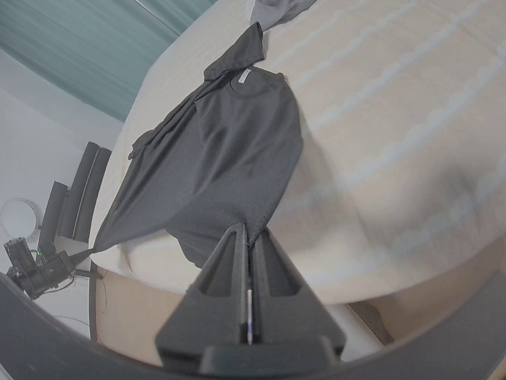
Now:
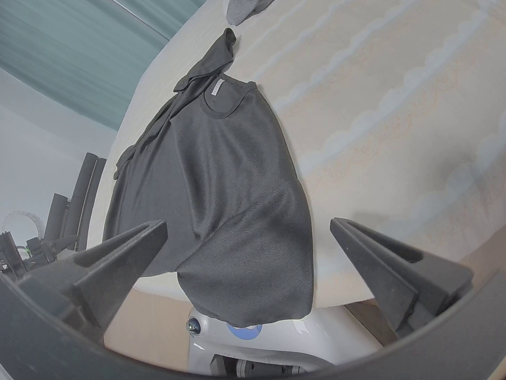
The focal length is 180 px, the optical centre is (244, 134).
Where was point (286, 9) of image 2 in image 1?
[316, 25]
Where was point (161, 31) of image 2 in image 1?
[173, 27]
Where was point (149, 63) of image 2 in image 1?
[158, 56]
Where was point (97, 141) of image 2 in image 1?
[100, 131]
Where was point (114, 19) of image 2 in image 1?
[126, 11]
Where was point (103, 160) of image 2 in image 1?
[106, 150]
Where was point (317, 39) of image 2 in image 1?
[350, 63]
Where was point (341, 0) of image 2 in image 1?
[372, 26]
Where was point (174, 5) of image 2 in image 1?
[187, 0]
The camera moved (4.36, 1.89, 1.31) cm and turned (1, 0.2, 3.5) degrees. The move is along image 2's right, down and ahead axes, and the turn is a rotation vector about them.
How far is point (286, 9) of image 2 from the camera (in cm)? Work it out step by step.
Same point in image 1: (316, 25)
Lens distortion: too large to triangulate
Estimated depth ≈ 27.1 cm
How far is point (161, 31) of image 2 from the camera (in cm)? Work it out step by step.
Same point in image 1: (173, 27)
Lens distortion: too large to triangulate
Estimated depth ≈ 142.3 cm
